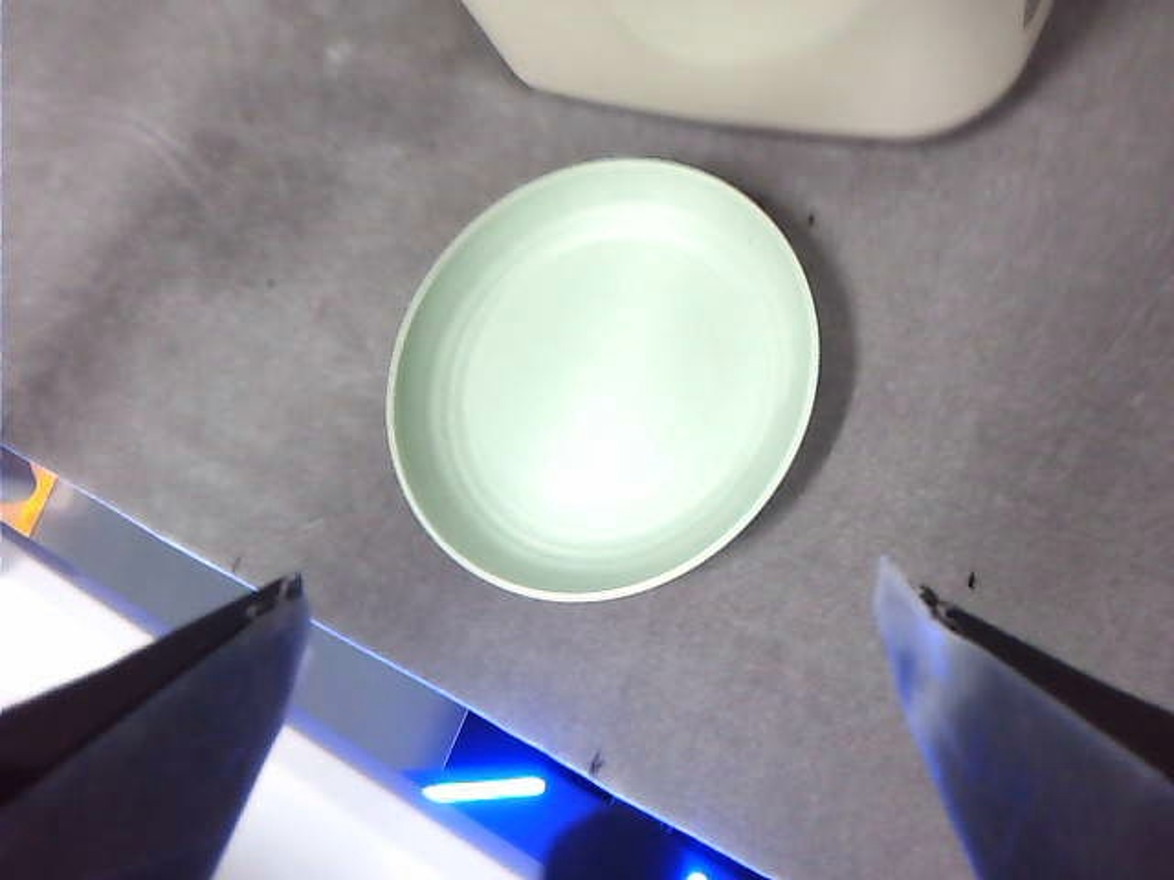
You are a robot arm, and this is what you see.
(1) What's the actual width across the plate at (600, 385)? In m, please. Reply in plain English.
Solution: The plate at (600, 385) is roughly 0.200 m across.
